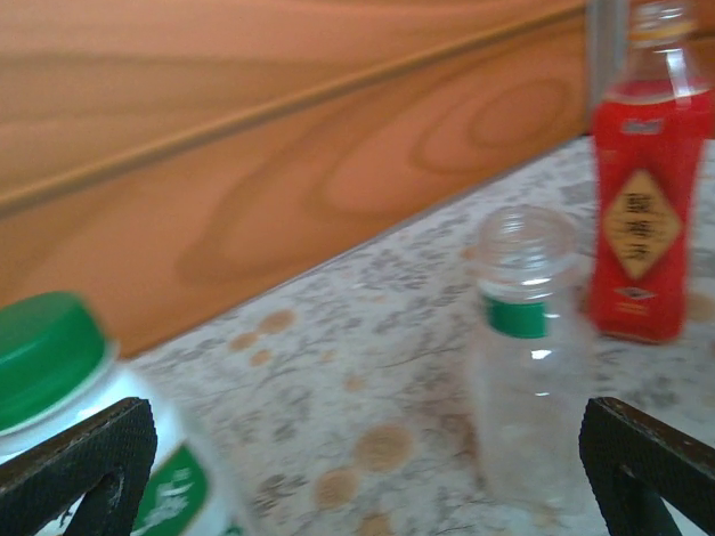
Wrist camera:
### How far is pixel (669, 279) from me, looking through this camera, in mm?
About 287 millimeters

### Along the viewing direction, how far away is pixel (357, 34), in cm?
About 52.8 centimeters

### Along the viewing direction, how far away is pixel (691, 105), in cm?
About 23.6 centimeters

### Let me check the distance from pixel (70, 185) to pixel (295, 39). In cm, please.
About 28.3 centimeters

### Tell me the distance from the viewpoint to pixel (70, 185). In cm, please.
About 43.4 centimeters

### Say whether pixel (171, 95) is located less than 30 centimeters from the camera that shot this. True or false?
False

